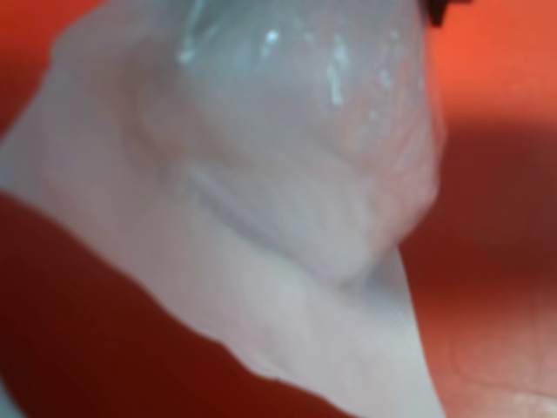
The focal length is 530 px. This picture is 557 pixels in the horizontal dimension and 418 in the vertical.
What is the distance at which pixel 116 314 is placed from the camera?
0.306 ft

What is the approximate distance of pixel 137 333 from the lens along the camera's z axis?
3.59 inches

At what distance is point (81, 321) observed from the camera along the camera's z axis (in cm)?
9.3

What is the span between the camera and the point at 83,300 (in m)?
0.095

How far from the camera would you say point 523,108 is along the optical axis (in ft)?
0.359

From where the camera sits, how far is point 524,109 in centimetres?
10.9

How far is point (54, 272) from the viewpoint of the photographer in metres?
0.098

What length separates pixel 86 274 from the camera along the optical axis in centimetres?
9.7

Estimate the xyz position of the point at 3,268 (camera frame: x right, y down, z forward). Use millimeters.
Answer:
(-50, 12, 98)

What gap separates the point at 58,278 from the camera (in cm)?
9.7

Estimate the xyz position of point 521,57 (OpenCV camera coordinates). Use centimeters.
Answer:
(5.3, -3.2, 11.7)
